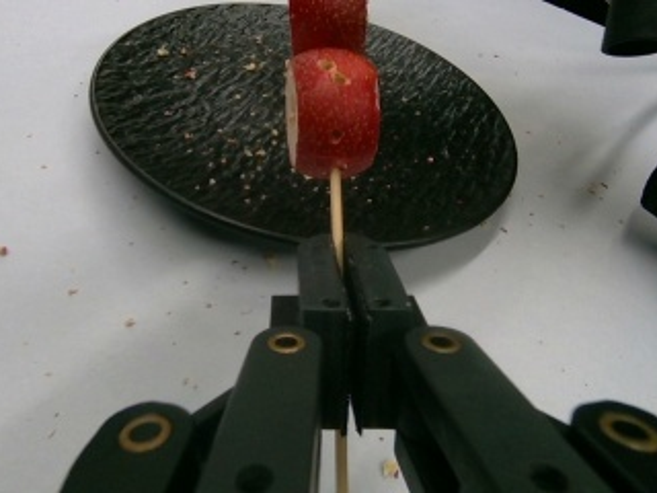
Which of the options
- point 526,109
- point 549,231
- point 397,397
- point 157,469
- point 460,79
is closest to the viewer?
point 157,469

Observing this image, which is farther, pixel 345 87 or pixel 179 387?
pixel 179 387

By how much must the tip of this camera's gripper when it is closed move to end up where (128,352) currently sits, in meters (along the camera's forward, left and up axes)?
(0.024, 0.065, -0.027)

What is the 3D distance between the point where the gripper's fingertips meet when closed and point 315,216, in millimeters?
66

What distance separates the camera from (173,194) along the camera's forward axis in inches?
6.14

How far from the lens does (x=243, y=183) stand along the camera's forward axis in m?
0.182

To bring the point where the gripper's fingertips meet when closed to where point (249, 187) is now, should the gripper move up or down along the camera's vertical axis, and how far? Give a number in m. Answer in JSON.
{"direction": "up", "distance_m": 0.031}

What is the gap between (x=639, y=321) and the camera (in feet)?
0.654

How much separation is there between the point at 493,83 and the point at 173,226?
26.1 cm

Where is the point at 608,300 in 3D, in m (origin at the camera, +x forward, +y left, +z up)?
(0.204, -0.122, -0.024)

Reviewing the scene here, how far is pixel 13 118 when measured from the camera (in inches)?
7.81

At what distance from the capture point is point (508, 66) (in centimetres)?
35.5

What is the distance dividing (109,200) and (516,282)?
0.578ft

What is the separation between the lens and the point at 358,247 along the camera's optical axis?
98 millimetres

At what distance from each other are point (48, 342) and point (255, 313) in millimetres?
68

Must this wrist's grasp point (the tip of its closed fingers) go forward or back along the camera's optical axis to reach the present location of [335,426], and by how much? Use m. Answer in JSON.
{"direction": "back", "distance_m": 0.035}

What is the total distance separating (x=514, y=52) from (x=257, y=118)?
0.852ft

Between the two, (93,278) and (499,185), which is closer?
(93,278)

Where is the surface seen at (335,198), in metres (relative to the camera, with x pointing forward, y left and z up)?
(0.100, -0.001, 0.011)

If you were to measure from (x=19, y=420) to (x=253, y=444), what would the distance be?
10.7 cm

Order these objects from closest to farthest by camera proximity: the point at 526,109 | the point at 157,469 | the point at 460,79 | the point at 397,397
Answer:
the point at 157,469 → the point at 397,397 → the point at 460,79 → the point at 526,109

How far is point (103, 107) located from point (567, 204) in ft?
0.769

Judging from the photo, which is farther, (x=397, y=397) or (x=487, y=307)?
(x=487, y=307)

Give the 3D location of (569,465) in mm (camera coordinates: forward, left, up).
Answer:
(49, -25, -23)

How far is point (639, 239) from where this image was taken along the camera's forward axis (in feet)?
0.784

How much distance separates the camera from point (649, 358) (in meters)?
0.186

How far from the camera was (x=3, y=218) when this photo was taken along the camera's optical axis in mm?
160
